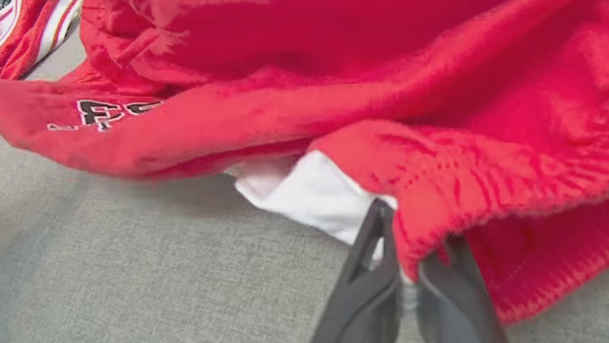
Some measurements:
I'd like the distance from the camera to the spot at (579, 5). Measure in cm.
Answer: Approximately 10.4cm.
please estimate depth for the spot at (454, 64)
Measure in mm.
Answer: Approximately 122mm.
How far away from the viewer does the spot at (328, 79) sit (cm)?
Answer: Approximately 16.9cm.
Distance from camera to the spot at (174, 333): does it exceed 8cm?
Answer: Yes.
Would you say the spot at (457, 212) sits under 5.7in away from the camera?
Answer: Yes.
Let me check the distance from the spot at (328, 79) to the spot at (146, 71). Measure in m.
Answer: Approximately 0.089m.
